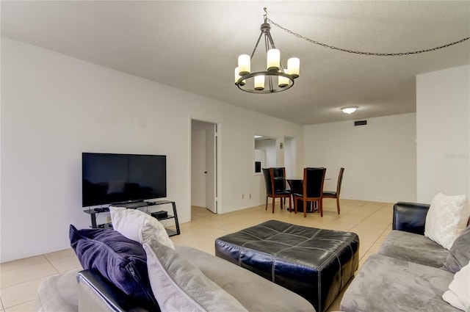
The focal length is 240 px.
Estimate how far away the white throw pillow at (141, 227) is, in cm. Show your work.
Opposite edges: (110, 216), (173, 242)
Real span ≈ 31.7 cm
Span in pixels = √((173 - 110)² + (242 - 216)²) = 68 px
Distance = focal length × real span / span in pixels = 240 × 31.7 / 68 = 111.9 cm
